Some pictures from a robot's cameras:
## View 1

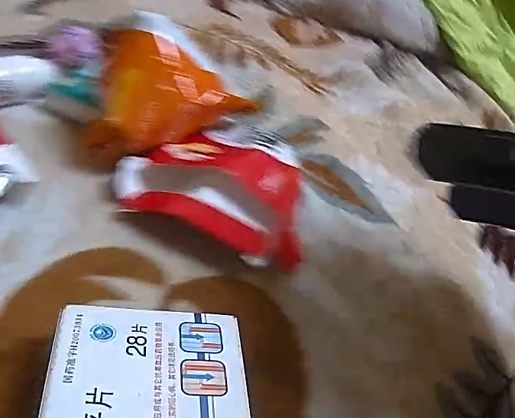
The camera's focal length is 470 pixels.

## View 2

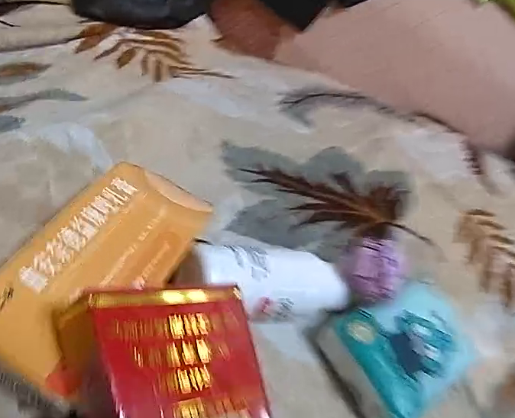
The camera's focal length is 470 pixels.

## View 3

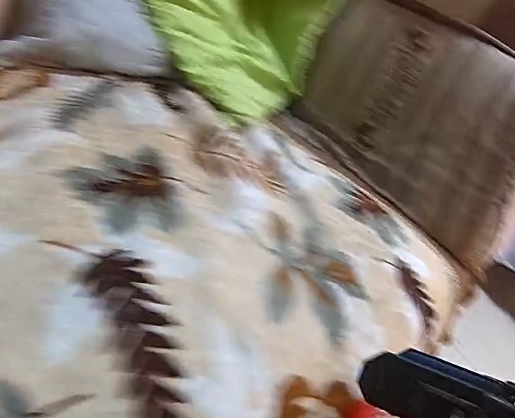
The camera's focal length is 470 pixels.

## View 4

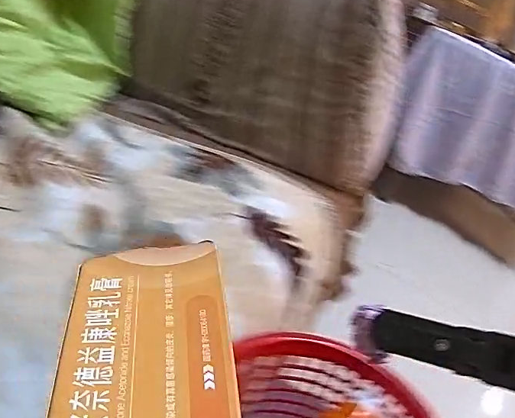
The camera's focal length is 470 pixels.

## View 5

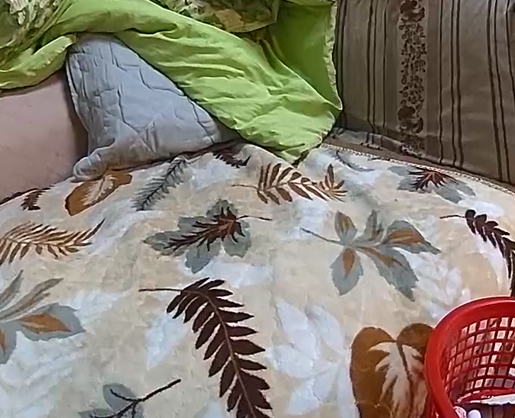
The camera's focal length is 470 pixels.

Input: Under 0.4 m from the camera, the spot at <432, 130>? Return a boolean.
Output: False
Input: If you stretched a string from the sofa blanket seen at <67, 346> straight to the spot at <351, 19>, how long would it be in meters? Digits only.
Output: 0.802
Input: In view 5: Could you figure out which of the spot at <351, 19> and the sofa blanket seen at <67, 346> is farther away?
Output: spot at <351, 19>
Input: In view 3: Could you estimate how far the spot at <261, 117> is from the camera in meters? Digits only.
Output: 0.762
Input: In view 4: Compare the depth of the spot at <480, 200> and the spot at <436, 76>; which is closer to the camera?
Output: spot at <436, 76>
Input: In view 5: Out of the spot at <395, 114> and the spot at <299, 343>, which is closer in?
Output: spot at <299, 343>
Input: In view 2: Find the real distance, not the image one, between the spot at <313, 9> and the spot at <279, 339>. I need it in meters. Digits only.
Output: 0.404
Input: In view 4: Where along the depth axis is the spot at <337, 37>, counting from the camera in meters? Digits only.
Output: 0.626
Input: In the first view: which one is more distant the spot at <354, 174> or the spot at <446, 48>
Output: spot at <446, 48>
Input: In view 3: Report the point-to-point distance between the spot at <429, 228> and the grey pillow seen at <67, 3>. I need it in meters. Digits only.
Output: 0.626
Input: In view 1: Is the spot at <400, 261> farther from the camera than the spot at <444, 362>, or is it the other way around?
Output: spot at <400, 261>
